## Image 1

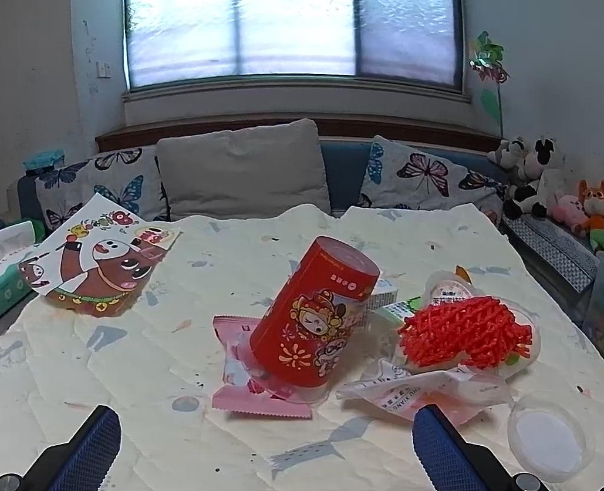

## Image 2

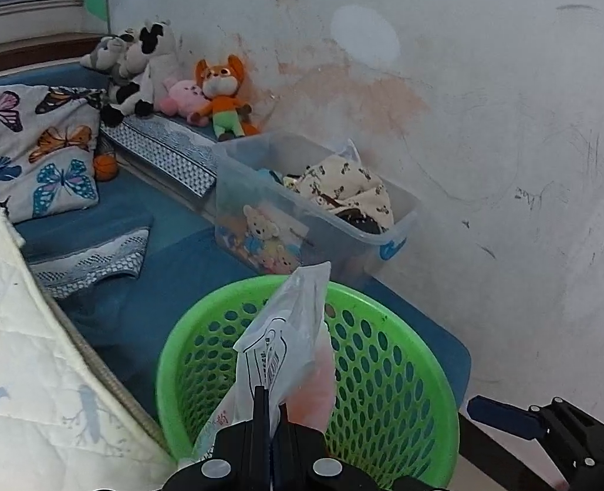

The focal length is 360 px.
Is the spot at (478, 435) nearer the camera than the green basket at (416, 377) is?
No
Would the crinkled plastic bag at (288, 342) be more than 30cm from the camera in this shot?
No
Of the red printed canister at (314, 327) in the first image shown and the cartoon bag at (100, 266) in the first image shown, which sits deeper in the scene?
cartoon bag
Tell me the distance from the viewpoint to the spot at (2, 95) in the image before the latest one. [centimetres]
121
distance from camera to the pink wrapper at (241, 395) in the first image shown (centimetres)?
26
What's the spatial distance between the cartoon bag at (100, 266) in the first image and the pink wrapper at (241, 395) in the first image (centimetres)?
34
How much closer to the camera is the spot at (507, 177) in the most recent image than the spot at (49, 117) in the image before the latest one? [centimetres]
59
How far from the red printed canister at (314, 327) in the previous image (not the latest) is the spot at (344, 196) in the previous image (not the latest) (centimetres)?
118
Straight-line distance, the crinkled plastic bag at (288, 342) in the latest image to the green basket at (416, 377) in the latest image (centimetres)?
27
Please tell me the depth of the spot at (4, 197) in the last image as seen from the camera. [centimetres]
73
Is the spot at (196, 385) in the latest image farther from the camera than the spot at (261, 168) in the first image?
No
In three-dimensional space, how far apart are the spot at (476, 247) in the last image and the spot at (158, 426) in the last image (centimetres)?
81
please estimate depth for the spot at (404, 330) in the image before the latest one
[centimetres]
28
